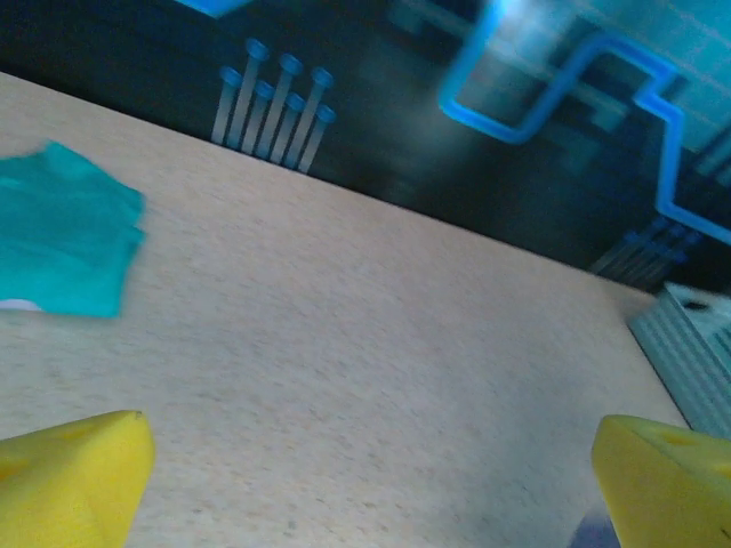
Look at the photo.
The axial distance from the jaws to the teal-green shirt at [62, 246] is 8.5 in.
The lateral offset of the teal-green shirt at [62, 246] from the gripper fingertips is 8.7 in to the left.
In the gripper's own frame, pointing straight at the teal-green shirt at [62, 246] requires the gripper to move down.
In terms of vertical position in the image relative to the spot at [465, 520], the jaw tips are further up.
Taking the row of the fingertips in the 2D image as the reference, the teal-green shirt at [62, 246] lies above it.
